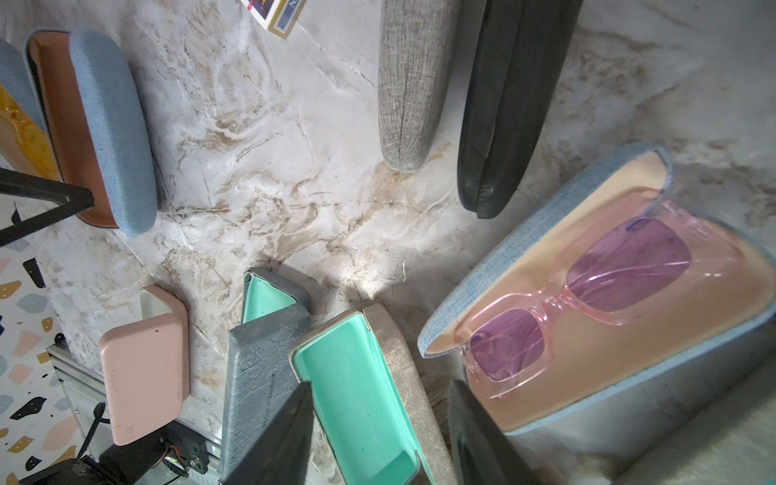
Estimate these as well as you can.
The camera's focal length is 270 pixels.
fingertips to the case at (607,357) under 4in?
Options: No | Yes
No
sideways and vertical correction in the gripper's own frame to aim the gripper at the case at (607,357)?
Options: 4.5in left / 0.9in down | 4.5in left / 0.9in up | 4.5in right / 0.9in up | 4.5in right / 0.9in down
4.5in right / 0.9in down
